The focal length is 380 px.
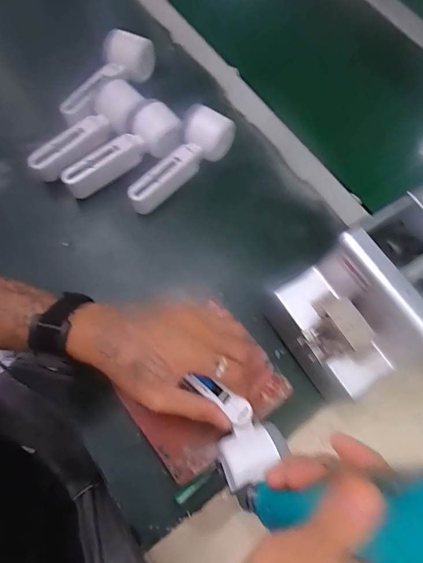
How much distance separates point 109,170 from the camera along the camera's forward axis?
467 mm

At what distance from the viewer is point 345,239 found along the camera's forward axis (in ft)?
1.062

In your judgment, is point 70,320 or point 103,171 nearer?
point 70,320

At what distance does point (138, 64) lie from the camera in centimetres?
50.0

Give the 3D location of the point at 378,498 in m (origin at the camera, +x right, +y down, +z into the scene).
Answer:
(0.078, 0.101, 0.176)

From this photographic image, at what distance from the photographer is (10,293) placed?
0.344 m

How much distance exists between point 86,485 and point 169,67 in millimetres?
596

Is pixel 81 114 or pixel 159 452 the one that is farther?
pixel 81 114

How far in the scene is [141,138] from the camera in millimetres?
469

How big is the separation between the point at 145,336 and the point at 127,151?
25.7 cm

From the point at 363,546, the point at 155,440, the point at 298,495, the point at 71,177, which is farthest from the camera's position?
the point at 71,177

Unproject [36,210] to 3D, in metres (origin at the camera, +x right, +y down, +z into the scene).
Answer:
(-0.227, -0.092, 0.488)

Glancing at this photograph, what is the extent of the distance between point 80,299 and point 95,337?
0.157 feet

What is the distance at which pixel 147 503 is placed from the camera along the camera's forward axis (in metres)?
0.377

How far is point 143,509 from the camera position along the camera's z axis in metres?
0.376

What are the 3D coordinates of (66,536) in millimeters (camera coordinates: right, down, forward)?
(-176, 309, 455)

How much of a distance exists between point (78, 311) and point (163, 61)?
0.412m

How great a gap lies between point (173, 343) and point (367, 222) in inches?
7.96

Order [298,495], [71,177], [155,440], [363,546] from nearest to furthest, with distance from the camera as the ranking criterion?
[363,546], [298,495], [155,440], [71,177]

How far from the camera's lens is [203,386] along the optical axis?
1.099 ft

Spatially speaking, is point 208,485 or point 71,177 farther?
point 71,177

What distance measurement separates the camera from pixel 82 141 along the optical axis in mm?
460

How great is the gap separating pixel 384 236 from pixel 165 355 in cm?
25.8
